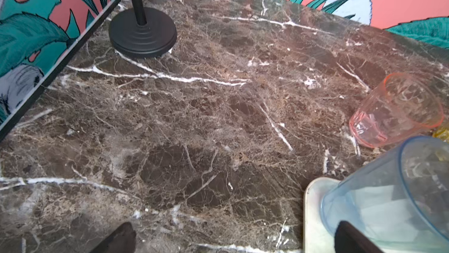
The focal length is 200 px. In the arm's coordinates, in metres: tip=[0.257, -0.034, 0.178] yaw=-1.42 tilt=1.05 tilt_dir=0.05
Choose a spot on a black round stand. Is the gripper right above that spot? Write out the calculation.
Black round stand: at (142, 34)
Where the gripper would land: (204, 249)
Gap right in the picture ≈ -0.127 m
Gap up in the picture ≈ 0.288 m
Picture right, in the arm's axes = (cos(yaw), sin(yaw)) = (cos(-1.42), sin(-1.42)) = (0.150, -0.989)
Picture up, in the arm's axes = (-sin(yaw), cos(yaw)) = (0.989, 0.150)
Move = gap right × picture right + gap up × picture up = -0.127 × (0.150, -0.989) + 0.288 × (0.989, 0.150) = (0.266, 0.169) m
New position = tip + move = (0.257, -0.034) + (0.266, 0.169) = (0.523, 0.135) m
Length of the move = √(0.266² + 0.169²) = 0.315 m
Lined up (within 0.02 m)? 0.315 ≥ 0.02, so no
